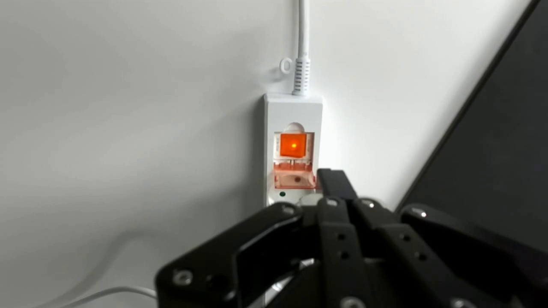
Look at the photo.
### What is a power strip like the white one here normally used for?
Supplying power to plugged-in devices

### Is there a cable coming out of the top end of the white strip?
Yes

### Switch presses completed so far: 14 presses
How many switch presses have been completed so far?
14 presses

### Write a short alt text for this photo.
Black gripper over a white power strip

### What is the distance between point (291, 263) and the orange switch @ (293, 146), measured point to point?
0.157 m

